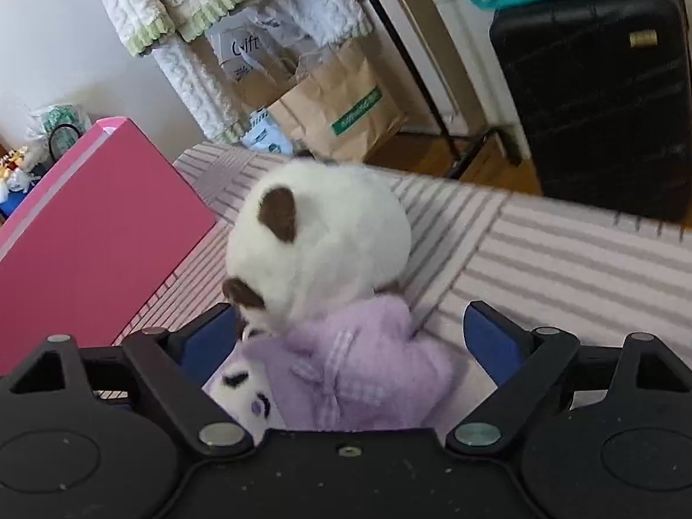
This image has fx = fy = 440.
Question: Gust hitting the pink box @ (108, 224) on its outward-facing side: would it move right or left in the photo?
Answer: Right.

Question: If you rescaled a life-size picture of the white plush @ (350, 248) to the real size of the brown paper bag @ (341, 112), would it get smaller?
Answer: No.

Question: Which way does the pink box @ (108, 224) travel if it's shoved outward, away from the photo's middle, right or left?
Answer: Left.

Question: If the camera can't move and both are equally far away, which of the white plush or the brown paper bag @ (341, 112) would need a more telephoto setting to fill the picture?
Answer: The white plush.

